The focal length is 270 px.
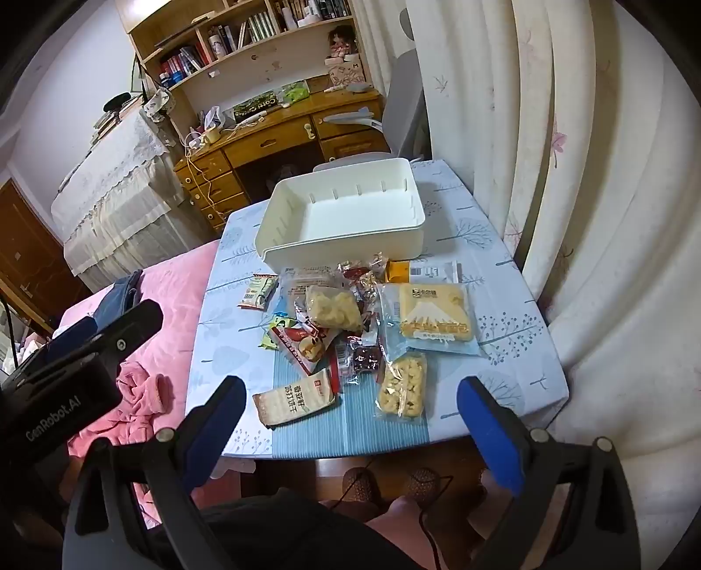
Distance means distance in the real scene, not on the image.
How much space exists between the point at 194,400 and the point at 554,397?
1.975 feet

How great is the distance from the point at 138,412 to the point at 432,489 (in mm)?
924

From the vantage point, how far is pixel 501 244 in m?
0.447

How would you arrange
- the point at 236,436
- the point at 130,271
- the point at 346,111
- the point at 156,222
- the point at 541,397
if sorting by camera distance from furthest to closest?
the point at 130,271
the point at 156,222
the point at 346,111
the point at 236,436
the point at 541,397

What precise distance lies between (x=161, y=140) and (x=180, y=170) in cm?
26.5

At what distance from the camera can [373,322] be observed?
407 millimetres

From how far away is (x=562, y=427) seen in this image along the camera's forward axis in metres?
0.310

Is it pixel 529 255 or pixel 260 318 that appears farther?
pixel 260 318

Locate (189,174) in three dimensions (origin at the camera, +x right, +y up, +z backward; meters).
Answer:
(-0.886, 0.695, -1.153)

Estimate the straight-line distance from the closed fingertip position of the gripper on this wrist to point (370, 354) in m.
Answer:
0.253

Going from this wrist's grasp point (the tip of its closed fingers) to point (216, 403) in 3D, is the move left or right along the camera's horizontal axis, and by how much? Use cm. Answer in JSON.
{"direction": "left", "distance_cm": 5.4}

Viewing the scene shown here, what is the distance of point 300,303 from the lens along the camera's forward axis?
40.0 centimetres

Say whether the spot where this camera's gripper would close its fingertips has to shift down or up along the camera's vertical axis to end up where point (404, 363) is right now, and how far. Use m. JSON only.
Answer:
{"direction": "down", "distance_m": 0.046}

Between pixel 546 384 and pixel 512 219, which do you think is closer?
pixel 546 384

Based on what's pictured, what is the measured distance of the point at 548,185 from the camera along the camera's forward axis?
0.255 m

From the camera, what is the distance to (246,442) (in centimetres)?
35.5

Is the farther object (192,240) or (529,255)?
(192,240)

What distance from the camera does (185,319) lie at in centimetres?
71.2

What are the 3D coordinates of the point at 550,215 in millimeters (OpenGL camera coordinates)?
(266, 116, -274)

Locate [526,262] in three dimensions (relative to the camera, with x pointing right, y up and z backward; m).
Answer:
(0.297, 0.065, -0.382)

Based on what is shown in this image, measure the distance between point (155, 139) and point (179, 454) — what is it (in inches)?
67.06

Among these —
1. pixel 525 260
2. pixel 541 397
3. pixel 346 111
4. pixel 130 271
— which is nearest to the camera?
pixel 541 397

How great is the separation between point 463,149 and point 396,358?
0.528 meters

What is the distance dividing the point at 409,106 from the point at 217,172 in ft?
3.475

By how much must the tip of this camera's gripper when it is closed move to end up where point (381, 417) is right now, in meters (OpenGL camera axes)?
(0.040, -0.120, -0.210)

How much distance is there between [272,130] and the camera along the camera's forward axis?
1.062 metres

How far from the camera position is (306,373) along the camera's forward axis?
0.392m
